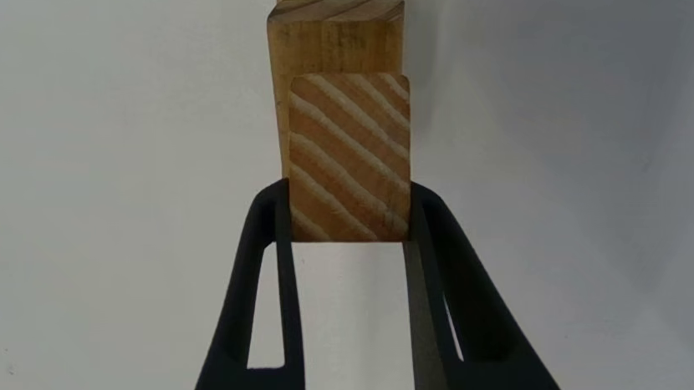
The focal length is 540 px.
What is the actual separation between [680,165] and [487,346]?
116 millimetres

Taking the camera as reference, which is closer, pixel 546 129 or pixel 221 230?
pixel 546 129

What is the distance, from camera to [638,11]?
14.2 cm

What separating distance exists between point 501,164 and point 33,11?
159 millimetres

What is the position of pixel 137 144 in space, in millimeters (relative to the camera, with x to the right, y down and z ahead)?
(-78, -19, 197)

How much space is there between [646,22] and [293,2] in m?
0.09

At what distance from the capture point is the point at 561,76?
6.09 inches

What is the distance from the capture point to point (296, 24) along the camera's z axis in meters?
0.12

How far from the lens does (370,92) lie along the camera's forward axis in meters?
0.10

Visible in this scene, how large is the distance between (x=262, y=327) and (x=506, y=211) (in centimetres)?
12.3

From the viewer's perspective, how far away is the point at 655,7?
141 mm

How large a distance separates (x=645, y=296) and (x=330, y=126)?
15.3cm

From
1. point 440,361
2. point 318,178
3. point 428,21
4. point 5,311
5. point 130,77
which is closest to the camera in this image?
point 440,361

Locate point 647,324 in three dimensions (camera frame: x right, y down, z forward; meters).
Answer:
(0.109, 0.048, 0.201)

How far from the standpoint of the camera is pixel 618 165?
6.57 inches

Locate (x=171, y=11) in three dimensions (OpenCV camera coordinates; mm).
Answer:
(-54, -56, 164)

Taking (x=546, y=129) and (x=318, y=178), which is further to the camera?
(x=546, y=129)

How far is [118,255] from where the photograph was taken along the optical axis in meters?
0.24

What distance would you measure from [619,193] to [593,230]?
0.62 inches

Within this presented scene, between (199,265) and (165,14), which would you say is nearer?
(165,14)

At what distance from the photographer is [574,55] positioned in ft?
0.49

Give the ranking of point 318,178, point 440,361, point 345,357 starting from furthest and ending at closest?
point 345,357
point 318,178
point 440,361

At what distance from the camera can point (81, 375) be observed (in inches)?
12.14
